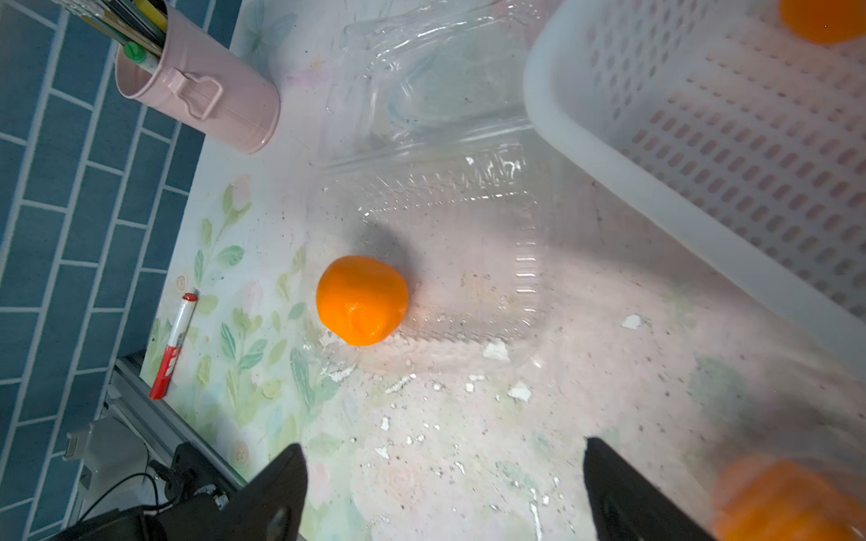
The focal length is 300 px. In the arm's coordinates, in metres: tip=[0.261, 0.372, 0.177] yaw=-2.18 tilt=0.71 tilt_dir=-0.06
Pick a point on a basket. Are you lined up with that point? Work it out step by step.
Basket: pixel (702, 140)
Where the gripper would land if lowered vertically: (521, 371)
Gap right in the picture ≈ 0.127 m
Gap up in the picture ≈ 0.155 m
Picture right, in the arm's axes = (cos(yaw), sin(yaw)) = (cos(-2.18), sin(-2.18)) = (-0.572, -0.820)
Picture up, in the arm's axes = (-sin(yaw), cos(yaw)) = (0.820, -0.572)
Move = gap right * picture right + gap up * picture up = 0.127 * (-0.572, -0.820) + 0.155 * (0.820, -0.572) = (0.054, -0.193) m
Target = tip + move = (0.261, 0.372) + (0.054, -0.193) = (0.315, 0.179) m
Distance to move = sqrt(0.054^2 + (-0.193)^2) = 0.200 m
Lined up (within 0.02 m)? 0.200 >= 0.02, so no
